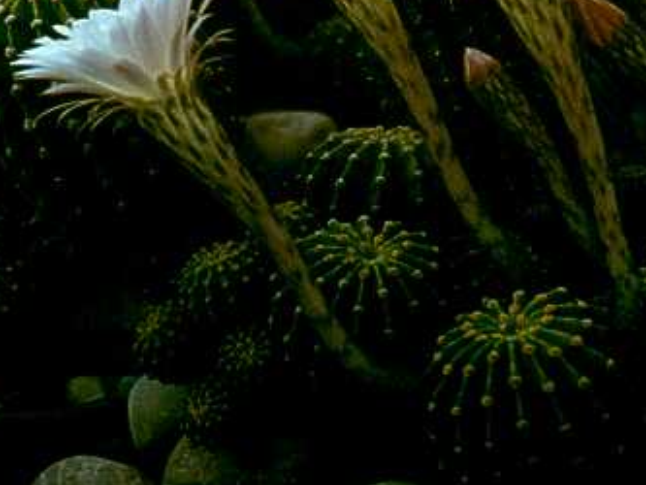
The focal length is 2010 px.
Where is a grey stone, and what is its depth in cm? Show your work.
Pixel: (286, 134)
Edges: (247, 142), (336, 127)
Span in pixels = sqrt((336 - 247)**2 + (142 - 127)**2) = 90 px
True span ~ 4.4 cm
Distance = focal length * true span / span in pixels = 2010 * 4.4 / 90 = 98.3 cm
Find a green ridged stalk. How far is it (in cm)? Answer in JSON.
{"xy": [406, 74], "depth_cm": 82.8}
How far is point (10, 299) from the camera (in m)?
0.94
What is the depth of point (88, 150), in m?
0.87
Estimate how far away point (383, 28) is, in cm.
82.9
